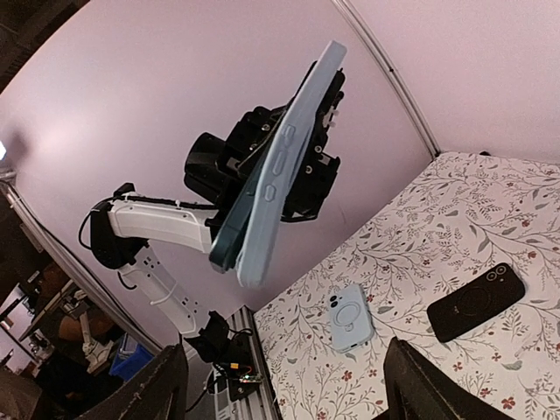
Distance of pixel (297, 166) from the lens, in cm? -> 13.2 centimetres
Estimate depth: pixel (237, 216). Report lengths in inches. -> 4.7 inches
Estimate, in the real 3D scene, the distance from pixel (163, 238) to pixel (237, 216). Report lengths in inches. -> 12.7 inches
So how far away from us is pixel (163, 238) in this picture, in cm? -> 40.1 centimetres
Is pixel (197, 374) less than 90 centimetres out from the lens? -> yes
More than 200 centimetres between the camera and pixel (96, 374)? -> no
